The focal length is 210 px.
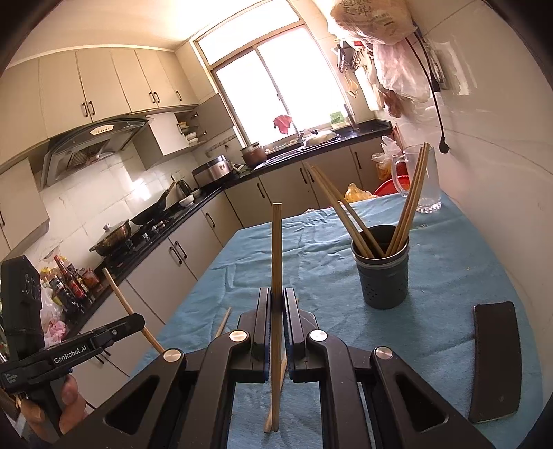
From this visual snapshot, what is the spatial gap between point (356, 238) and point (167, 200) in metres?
1.893

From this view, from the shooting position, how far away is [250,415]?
20.4cm

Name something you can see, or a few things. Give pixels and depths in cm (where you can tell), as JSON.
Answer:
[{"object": "lighter chopstick", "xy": [276, 248], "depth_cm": 11.2}, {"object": "glass mug", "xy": [431, 185]}, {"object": "dark flat phone", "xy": [494, 359]}]

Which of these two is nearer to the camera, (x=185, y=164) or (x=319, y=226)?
(x=319, y=226)

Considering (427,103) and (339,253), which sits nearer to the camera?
(339,253)

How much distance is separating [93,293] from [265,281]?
1.005m

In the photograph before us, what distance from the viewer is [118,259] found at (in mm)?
1063

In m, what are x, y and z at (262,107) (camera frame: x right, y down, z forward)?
(-0.101, -1.349, 1.875)

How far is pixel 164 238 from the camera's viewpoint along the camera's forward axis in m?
1.159

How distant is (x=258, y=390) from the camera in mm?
238

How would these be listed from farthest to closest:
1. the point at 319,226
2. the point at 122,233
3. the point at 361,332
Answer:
the point at 122,233 > the point at 319,226 > the point at 361,332

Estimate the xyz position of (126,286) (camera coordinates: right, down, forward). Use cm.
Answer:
(-73.8, 23.8, 87.4)

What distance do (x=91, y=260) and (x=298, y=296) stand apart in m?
1.500

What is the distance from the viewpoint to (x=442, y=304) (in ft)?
0.724

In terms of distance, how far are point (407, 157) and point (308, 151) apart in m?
1.118

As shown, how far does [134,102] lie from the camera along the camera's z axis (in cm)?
114.1

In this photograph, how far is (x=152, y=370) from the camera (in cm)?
5.5

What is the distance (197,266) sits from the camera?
136.5 cm
